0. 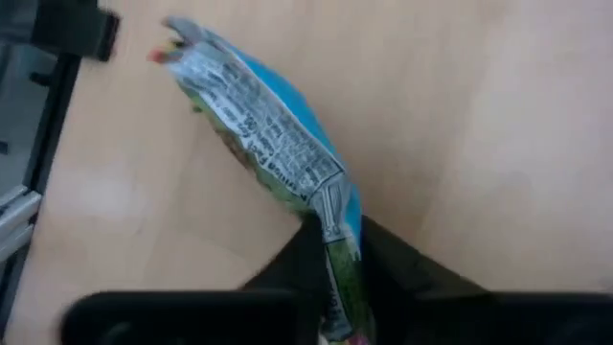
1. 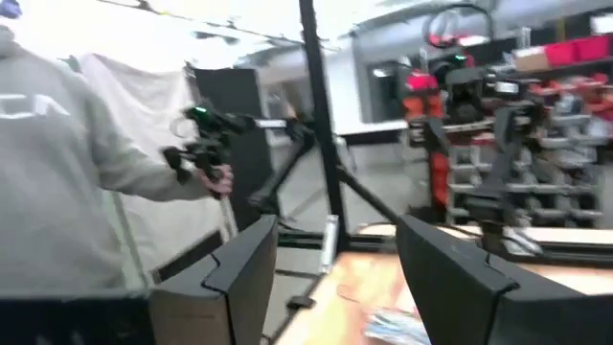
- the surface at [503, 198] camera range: 0.625 m
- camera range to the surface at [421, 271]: 0.088 m
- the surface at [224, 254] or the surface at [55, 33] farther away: The surface at [55, 33]
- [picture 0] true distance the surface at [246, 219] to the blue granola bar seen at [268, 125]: 0.054 m
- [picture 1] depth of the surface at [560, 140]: 1.861 m
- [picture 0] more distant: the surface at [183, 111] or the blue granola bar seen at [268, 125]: The surface at [183, 111]
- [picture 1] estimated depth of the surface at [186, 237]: 2.535 m
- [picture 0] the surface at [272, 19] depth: 0.133 m
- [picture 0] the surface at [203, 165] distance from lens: 0.144 m
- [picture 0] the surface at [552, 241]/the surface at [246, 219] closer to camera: The surface at [552, 241]
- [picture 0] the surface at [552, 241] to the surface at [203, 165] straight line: 0.138 m
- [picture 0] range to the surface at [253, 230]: 0.135 m
